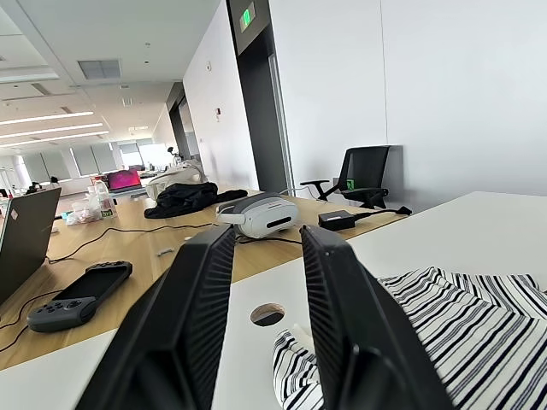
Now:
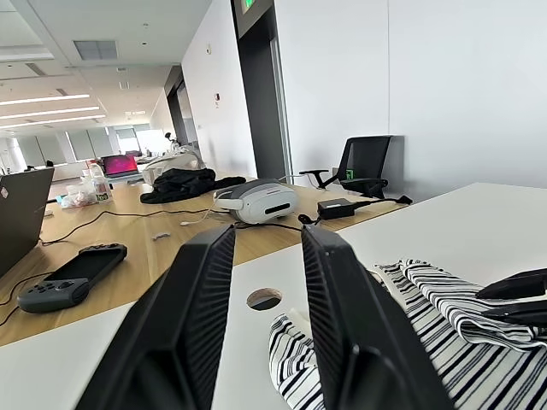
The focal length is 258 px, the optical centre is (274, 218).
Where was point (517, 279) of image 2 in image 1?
moved
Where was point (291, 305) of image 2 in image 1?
[294, 321]
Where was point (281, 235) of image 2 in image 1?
[283, 248]
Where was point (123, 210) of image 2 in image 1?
[128, 226]
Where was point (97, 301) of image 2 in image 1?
[105, 319]
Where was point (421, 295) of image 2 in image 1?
[423, 306]
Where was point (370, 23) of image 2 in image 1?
[365, 38]
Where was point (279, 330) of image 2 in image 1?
[282, 347]
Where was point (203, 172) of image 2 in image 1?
[206, 186]
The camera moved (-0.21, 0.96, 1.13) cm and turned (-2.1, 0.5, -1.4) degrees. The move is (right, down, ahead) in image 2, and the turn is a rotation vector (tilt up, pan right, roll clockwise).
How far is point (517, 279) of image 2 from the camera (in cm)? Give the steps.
Same point in image 1: it moved, so can't triangulate
Estimated depth ≈ 23.2 cm
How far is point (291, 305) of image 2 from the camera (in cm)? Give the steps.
Same point in image 1: (294, 321)
Lens distortion: small
Without the rotation = (294, 321) rotated by (2.1, -0.5, 1.4) degrees = (289, 311)
Parallax in y = 311 − 305 = 6 px, too small to triangulate
Estimated depth ≈ 33.2 cm
